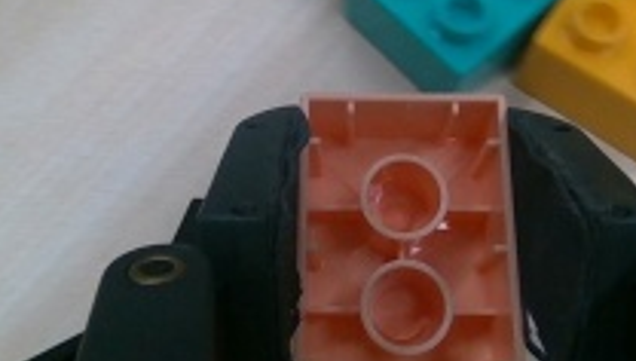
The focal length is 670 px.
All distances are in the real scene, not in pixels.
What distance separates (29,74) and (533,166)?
107 mm

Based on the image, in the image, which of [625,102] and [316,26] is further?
[316,26]

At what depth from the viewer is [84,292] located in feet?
0.42

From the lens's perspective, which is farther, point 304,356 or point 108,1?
point 108,1

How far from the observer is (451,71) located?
11.9 centimetres

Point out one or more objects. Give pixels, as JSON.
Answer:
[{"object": "orange brick", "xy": [402, 258]}]

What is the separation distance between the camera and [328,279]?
0.296ft

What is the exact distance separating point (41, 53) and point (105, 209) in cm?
3.9

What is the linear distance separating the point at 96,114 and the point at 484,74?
0.08m

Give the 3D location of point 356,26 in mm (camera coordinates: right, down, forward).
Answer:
(8, -32, 137)

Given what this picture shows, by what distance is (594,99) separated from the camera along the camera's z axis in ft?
0.39

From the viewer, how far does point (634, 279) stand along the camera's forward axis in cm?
7.1

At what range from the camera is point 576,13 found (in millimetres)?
113

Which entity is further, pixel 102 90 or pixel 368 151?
pixel 102 90

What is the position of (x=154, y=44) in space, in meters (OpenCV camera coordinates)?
(-0.035, -0.029, 0.142)

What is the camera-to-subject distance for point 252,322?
77 millimetres

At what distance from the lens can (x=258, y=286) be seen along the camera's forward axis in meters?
0.08

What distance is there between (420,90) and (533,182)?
0.173 ft
